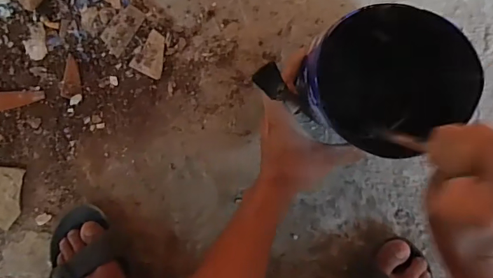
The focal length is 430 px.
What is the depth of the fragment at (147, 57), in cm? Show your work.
Edges: (162, 34), (142, 75)
Physical span: about 6.0 cm
Span in pixels = sqrt((162 - 142)^2 + (75 - 34)^2) = 46 px
Distance from the camera = focal length * physical span / span in pixels = 430 * 6.0 / 46 = 56.1 cm
